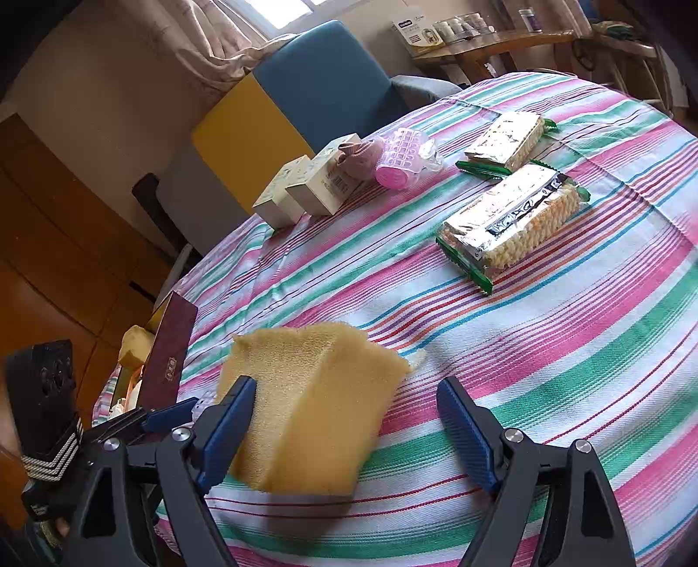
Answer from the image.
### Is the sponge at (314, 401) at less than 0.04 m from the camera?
No.

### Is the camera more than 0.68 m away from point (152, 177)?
Yes.

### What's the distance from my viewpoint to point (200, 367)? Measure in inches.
11.0 in.

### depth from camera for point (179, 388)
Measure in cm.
28.5 cm.

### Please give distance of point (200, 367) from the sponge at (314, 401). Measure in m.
0.245 m.

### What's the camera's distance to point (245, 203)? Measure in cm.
97.8 cm.

